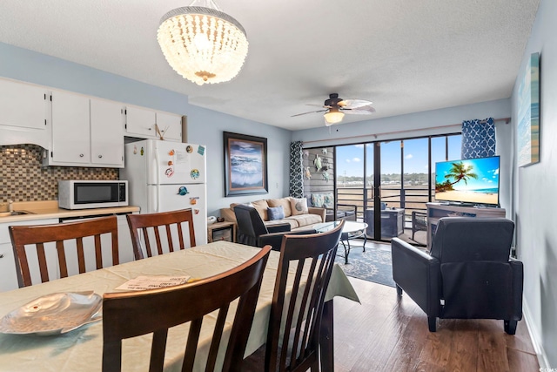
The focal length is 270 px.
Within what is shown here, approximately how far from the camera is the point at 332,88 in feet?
11.8

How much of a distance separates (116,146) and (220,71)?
2349mm

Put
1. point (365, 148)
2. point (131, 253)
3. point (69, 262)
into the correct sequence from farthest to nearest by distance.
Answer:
point (365, 148) → point (131, 253) → point (69, 262)

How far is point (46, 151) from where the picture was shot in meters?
2.72

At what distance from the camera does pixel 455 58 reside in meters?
2.78

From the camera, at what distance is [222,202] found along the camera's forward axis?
4855 millimetres

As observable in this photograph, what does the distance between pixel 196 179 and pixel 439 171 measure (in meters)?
3.72

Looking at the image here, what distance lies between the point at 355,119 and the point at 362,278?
10.5 ft

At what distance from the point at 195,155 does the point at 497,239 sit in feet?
10.3

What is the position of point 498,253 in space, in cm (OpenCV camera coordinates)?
(167, 51, 205)

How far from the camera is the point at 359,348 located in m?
2.00

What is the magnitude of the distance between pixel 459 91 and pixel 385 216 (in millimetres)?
2529

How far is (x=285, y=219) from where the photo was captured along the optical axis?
16.7 ft

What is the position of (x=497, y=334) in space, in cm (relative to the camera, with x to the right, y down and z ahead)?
(173, 118, 213)

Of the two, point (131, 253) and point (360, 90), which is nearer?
point (131, 253)

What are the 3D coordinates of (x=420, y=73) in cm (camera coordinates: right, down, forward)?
(165, -131, 314)

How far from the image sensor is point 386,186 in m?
5.32

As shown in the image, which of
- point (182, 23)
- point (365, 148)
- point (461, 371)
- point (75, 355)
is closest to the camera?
point (75, 355)

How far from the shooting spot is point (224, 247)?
74.5 inches

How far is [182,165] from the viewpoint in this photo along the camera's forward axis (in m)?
3.31

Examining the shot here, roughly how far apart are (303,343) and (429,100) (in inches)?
165

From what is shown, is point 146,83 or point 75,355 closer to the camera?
point 75,355

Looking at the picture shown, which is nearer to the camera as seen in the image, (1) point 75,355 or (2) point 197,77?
(1) point 75,355
